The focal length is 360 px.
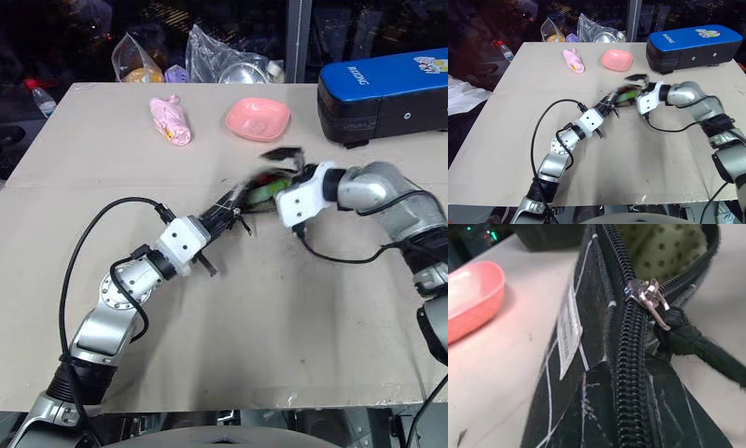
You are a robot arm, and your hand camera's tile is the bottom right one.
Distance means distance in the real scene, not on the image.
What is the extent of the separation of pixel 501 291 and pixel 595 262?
25.3 centimetres

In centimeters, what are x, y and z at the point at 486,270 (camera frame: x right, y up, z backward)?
(-13.1, 7.7, -42.5)

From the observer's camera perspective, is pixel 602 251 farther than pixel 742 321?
No

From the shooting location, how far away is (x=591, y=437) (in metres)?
0.064

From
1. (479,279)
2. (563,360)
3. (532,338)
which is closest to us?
(563,360)

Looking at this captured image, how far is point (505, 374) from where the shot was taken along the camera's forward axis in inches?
10.64

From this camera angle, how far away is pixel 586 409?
6.8cm

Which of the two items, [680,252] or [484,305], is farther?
[484,305]

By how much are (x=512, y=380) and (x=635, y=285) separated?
0.186 m

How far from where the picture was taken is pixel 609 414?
0.067 m

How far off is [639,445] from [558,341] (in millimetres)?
85

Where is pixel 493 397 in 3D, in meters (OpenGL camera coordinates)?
(-0.073, -0.043, -0.248)

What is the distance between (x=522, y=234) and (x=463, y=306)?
15.7 cm

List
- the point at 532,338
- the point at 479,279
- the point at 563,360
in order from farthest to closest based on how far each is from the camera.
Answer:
the point at 479,279 > the point at 532,338 > the point at 563,360

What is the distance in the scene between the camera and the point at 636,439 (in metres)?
0.063

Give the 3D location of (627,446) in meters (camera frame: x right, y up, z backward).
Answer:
(0.005, -0.019, -0.062)

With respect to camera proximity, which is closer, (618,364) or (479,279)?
(618,364)

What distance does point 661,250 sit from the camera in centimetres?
14.7

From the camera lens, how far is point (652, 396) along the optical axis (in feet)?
0.231

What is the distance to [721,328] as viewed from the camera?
0.701 ft

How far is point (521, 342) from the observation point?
0.305 meters

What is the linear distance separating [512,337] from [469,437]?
118 mm

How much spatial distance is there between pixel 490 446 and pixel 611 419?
16.5cm
